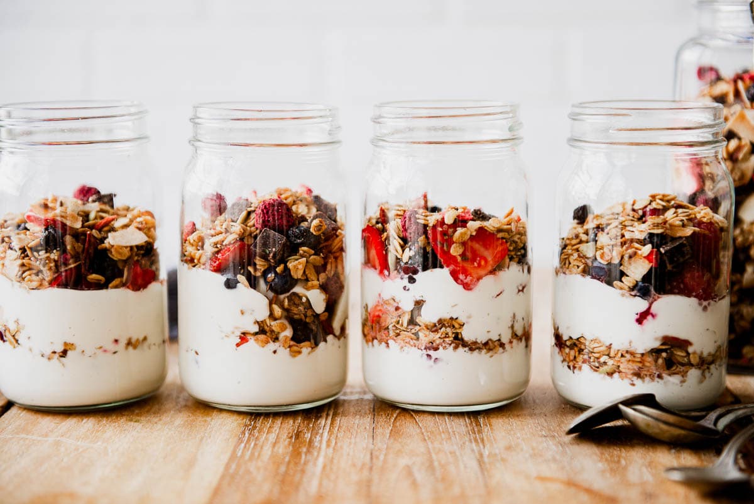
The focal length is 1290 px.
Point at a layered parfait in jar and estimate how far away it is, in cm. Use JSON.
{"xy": [264, 302], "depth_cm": 67.5}
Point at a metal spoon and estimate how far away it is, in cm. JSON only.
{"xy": [609, 412], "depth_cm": 65.5}
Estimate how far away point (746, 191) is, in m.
0.744
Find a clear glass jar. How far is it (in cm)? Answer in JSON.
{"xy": [445, 257], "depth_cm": 67.1}
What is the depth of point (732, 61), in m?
0.750
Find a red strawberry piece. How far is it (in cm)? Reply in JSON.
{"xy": [470, 255], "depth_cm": 67.3}
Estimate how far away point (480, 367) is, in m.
0.684
